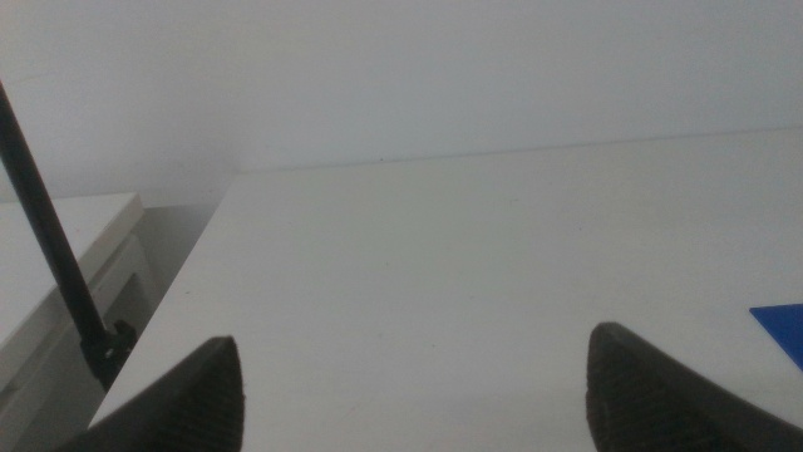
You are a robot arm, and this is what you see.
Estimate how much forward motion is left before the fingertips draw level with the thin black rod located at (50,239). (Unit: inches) The thin black rod located at (50,239): 11.7 in.
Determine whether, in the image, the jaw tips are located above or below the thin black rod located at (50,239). The jaw tips appear below the thin black rod located at (50,239) in the image.
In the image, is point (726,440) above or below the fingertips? In the image, point (726,440) is below the fingertips.
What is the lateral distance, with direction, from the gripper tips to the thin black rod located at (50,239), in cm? My estimate is 26.5 cm to the left.
